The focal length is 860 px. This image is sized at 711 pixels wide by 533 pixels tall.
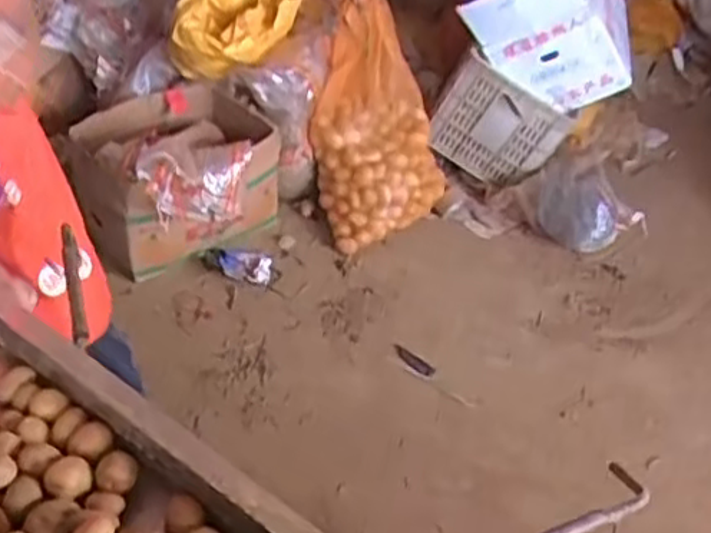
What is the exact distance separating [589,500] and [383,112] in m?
0.78

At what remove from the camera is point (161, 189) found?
1.54 m

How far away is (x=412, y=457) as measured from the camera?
4.697 feet

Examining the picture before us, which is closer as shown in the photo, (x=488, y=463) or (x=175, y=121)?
(x=488, y=463)

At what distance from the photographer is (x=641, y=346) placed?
4.829ft

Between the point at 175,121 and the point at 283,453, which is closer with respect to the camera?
the point at 283,453

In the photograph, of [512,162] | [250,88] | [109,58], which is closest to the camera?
[512,162]

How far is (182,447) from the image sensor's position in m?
0.66

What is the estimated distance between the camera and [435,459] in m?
1.43

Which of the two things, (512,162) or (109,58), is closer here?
(512,162)

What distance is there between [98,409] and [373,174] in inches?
37.95

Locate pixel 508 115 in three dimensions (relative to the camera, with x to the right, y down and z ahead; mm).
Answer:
(258, -256, 1443)

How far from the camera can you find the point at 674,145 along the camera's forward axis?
152.5 centimetres

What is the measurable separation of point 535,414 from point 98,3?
134.5 cm

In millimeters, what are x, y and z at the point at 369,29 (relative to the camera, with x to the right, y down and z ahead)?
(26, -453, 1632)

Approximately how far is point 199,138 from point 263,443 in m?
0.66

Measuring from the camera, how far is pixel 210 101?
1791mm

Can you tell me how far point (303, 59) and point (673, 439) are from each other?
957 mm

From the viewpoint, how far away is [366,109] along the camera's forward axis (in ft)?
5.35

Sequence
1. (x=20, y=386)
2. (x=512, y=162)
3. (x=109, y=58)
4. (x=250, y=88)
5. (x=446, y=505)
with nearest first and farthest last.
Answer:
(x=20, y=386)
(x=446, y=505)
(x=512, y=162)
(x=250, y=88)
(x=109, y=58)

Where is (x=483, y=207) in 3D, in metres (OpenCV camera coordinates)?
(0.239, -0.111, 1.589)

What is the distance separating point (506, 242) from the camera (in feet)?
5.10

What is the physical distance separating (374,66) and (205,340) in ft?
1.99
